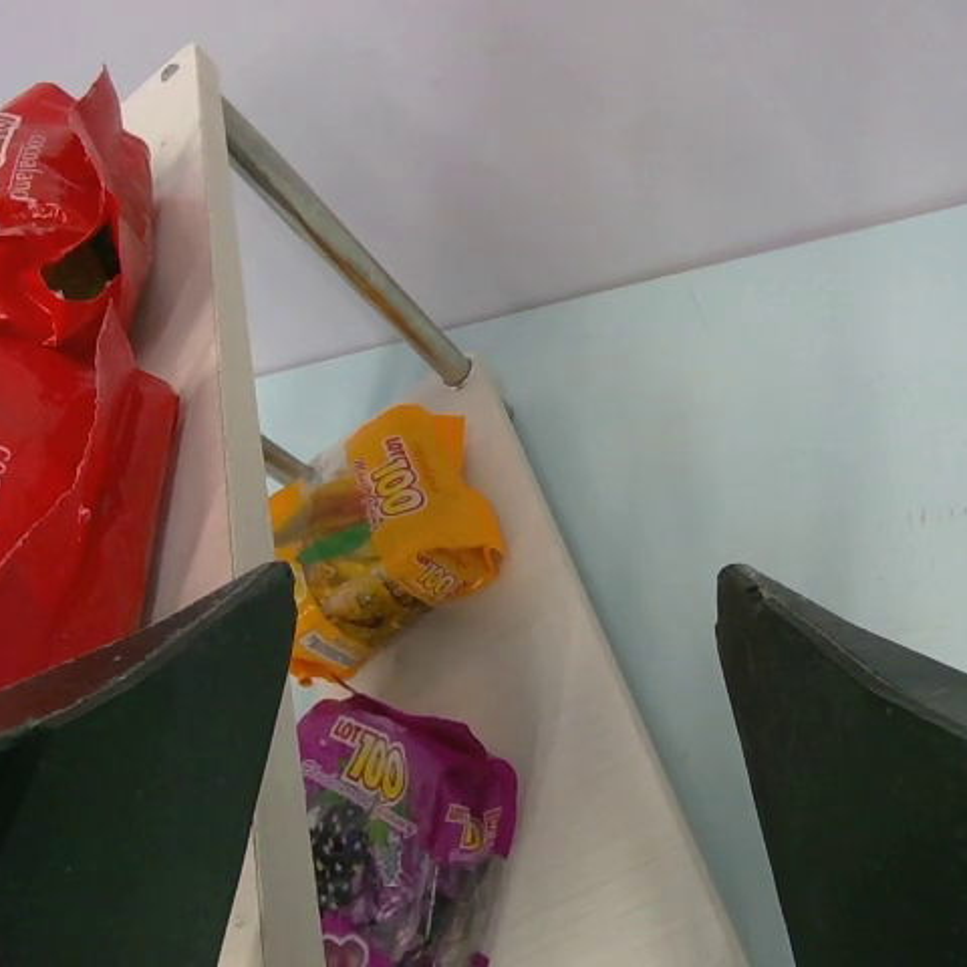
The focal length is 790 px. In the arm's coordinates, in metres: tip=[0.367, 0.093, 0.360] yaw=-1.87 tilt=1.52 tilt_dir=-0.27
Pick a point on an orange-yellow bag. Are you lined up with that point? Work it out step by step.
Orange-yellow bag: pixel (385, 534)
Going straight down, the gripper lands at: (855, 869)
Offset right in the picture ≈ -0.203 m
Offset up in the picture ≈ 0.184 m
Picture right, in the arm's axes = (cos(yaw), sin(yaw)) = (cos(-1.87), sin(-1.87)) = (-0.295, -0.956)
Picture up, in the arm's axes = (-sin(yaw), cos(yaw)) = (0.956, -0.295)
Move = offset right × picture right + offset up × picture up = -0.203 × (-0.295, -0.956) + 0.184 × (0.956, -0.295) = (0.236, 0.140) m
Target = tip + move = (0.367, 0.093) + (0.236, 0.140) = (0.603, 0.233) m
Length of the move = √(0.236² + 0.140²) = 0.274 m
Lined up (within 0.02 m)? 0.274 ≥ 0.02, so no
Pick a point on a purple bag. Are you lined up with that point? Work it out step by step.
Purple bag: pixel (411, 810)
Going straight down, the gripper lands at: (855, 869)
Offset right in the picture ≈ -0.186 m
Offset up in the picture ≈ 0.026 m
Picture right, in the arm's axes = (cos(yaw), sin(yaw)) = (cos(-1.87), sin(-1.87)) = (-0.295, -0.956)
Picture up, in the arm's axes = (-sin(yaw), cos(yaw)) = (0.956, -0.295)
Move = offset right × picture right + offset up × picture up = -0.186 × (-0.295, -0.956) + 0.026 × (0.956, -0.295) = (0.080, 0.170) m
Target = tip + move = (0.367, 0.093) + (0.080, 0.170) = (0.447, 0.263) m
Length of the move = √(0.080² + 0.170²) = 0.188 m
Lined up (within 0.02 m)? 0.188 ≥ 0.02, so no
